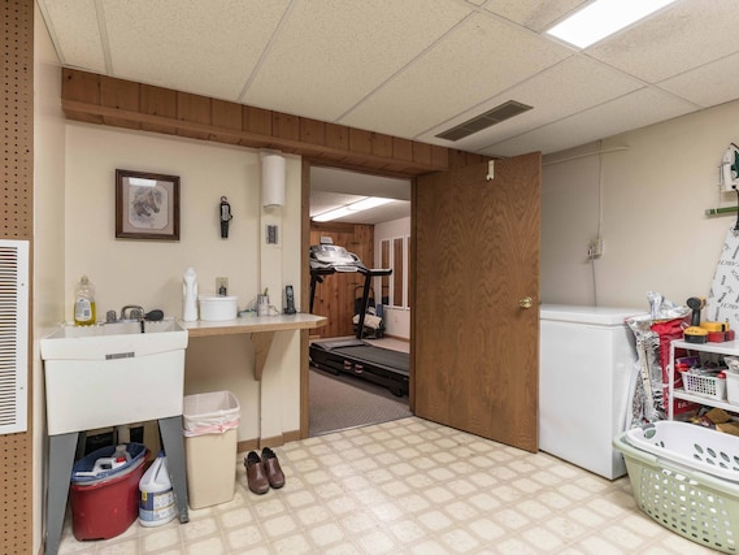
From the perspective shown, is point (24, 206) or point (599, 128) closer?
point (24, 206)

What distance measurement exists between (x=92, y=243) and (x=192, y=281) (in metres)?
0.60

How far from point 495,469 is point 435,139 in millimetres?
2374

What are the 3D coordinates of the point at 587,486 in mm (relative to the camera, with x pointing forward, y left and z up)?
(2277, -1241, -1193)

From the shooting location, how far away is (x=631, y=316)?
8.00 ft

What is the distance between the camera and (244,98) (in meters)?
2.34

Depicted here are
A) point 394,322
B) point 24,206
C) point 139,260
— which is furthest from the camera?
point 394,322

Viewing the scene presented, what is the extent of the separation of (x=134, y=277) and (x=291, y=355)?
3.76 feet

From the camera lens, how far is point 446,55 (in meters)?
1.90

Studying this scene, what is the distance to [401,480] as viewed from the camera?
2.30 metres

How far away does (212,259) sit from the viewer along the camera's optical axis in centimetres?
254

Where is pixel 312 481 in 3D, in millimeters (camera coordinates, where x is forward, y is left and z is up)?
(2266, 336, -1188)

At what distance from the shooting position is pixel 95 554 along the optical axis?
1.62 metres

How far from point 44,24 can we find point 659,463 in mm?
3366

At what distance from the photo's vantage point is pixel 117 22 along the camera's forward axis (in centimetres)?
162

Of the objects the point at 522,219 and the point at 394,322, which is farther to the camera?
the point at 394,322

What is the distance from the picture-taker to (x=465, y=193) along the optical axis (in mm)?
3052

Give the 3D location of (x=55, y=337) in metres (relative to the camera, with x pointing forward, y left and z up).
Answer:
(1.69, 1.40, -0.27)

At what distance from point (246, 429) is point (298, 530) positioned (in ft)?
3.31

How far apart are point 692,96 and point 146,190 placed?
3.32 metres

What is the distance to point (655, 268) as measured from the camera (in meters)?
2.84

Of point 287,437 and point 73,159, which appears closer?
point 73,159

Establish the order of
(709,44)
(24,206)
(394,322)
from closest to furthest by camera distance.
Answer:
(24,206) < (709,44) < (394,322)
